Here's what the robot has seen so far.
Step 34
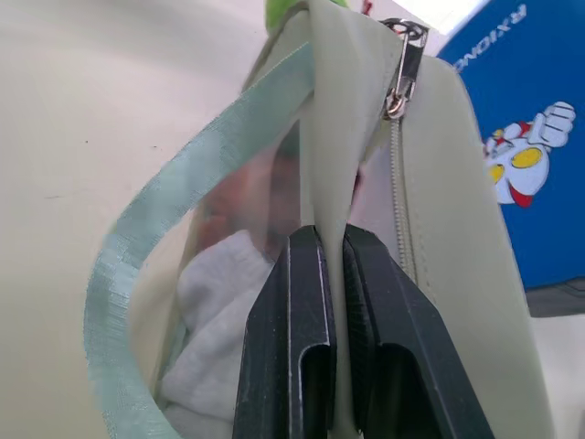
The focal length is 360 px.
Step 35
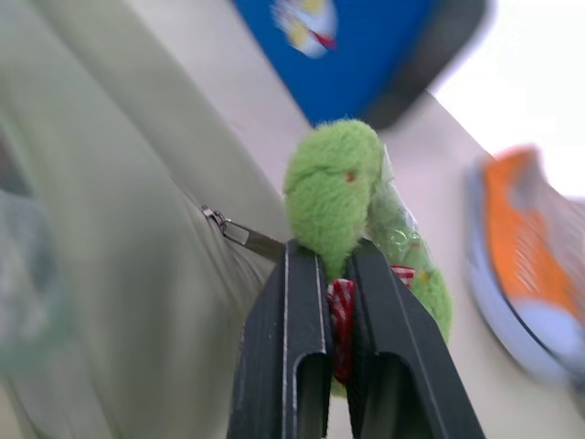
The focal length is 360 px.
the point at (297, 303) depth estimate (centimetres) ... 6.3
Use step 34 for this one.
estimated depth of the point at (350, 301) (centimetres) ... 6.9
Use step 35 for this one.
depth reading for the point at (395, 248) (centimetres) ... 10.4
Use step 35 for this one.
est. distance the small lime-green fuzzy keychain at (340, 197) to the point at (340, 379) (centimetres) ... 3.6
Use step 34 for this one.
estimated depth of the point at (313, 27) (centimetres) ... 10.8
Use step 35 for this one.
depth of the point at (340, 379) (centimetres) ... 6.8
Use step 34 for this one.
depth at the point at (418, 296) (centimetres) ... 6.5
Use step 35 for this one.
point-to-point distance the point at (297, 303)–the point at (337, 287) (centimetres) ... 1.1
